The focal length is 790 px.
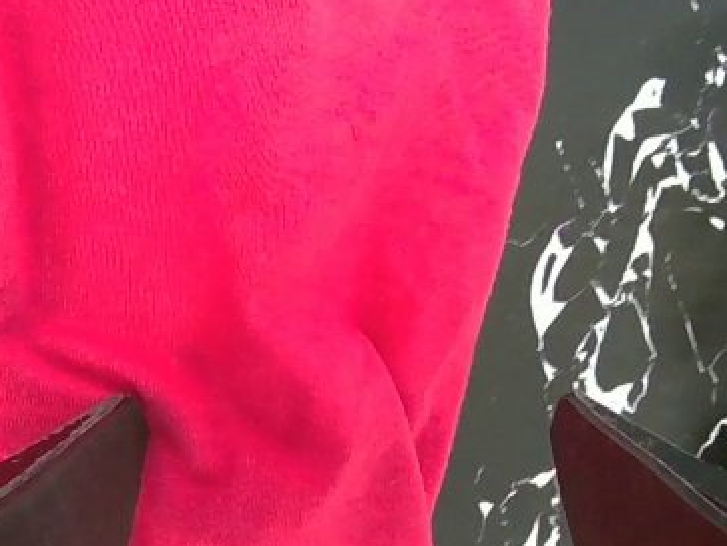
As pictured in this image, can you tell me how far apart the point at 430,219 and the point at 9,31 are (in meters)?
0.08

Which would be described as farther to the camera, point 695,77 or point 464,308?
point 695,77

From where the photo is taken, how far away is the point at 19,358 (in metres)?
0.13

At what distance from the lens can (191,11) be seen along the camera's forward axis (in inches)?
5.46

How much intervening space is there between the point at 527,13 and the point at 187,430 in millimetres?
111

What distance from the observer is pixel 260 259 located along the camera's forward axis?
0.469ft

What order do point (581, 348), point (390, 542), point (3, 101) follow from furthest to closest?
1. point (581, 348)
2. point (390, 542)
3. point (3, 101)

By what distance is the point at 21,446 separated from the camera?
0.435ft

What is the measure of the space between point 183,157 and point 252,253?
0.068ft

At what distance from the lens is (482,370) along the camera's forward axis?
19.2cm

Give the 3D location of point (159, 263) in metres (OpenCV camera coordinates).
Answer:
(-0.036, -0.002, 0.140)

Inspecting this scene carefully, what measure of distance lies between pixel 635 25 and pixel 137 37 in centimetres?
13.5

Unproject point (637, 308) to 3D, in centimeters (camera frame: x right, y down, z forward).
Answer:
(7.5, 1.0, 21.6)

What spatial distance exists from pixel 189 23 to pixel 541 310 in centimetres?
11.1

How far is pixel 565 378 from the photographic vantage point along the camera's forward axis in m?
0.20

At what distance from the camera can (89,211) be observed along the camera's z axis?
136 millimetres

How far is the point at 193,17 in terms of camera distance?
13.9 centimetres

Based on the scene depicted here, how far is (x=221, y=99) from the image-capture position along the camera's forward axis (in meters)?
0.14

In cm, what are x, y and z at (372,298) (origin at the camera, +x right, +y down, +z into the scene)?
(0.2, 0.5, 15.7)

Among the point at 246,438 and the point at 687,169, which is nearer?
the point at 246,438

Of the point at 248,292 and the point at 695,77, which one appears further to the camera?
the point at 695,77

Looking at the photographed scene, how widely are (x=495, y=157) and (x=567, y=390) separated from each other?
0.234 ft

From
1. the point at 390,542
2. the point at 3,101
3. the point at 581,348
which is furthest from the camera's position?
the point at 581,348
